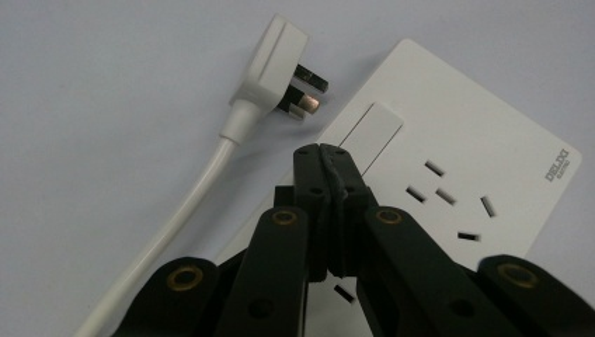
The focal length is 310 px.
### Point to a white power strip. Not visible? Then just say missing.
(449, 169)

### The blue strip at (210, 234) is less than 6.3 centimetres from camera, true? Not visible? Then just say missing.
missing

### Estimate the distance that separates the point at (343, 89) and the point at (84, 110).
~12.5 centimetres.

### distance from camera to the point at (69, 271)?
~12.8 centimetres.

